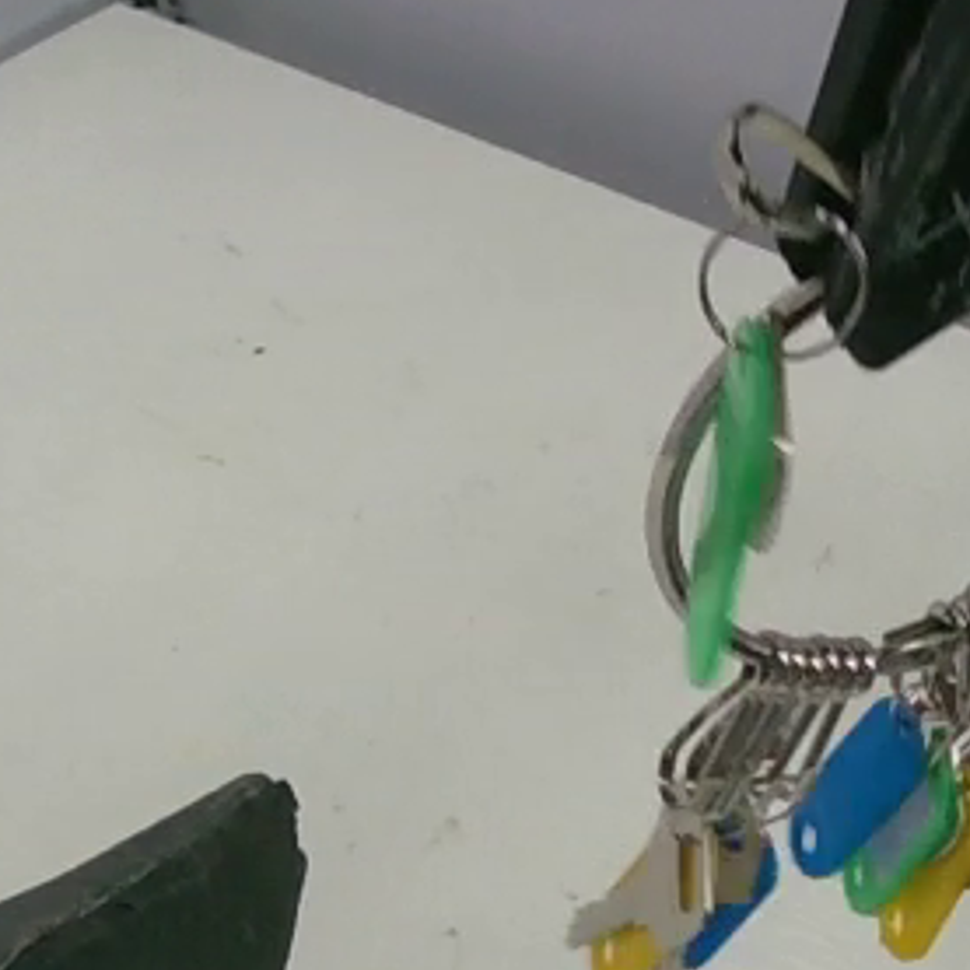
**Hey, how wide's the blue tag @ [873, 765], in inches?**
0.6 inches

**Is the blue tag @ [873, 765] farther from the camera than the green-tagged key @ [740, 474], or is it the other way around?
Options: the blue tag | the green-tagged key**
the blue tag

